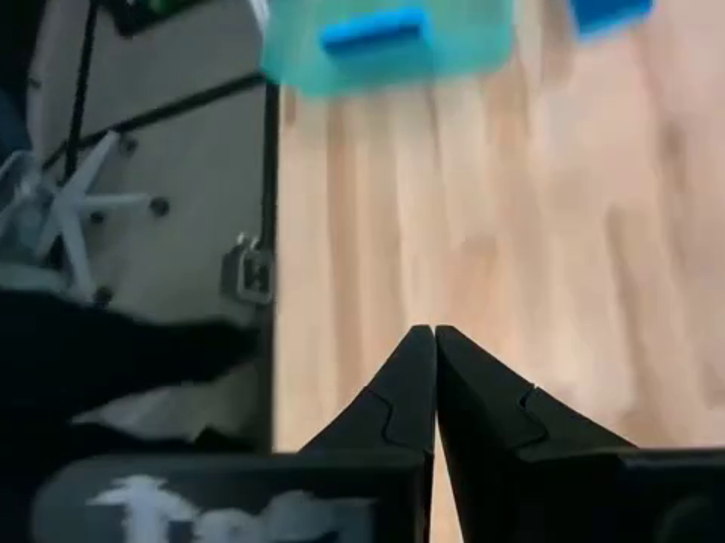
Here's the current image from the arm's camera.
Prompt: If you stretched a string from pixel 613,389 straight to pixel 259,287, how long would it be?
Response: Around 32.8 cm

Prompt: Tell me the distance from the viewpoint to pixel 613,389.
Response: Around 35.3 cm

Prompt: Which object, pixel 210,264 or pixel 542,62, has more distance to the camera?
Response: Pixel 210,264

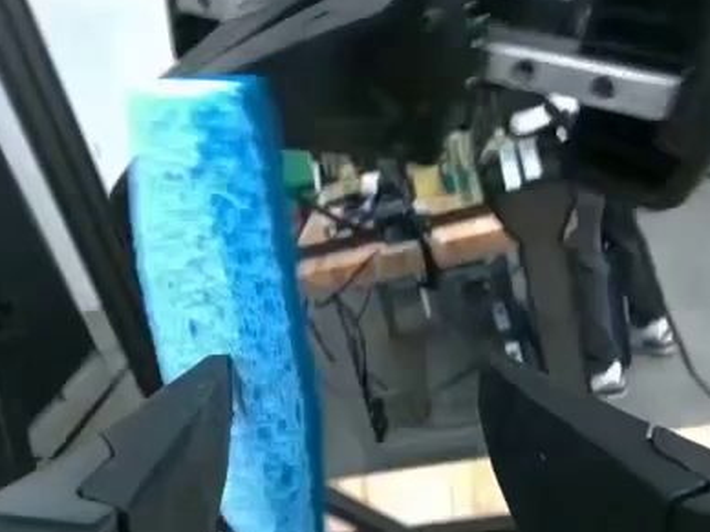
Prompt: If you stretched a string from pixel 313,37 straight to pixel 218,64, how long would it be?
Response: Around 2.2 cm

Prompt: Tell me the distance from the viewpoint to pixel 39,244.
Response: Around 337.6 cm

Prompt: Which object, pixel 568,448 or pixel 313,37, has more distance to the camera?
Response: Pixel 313,37

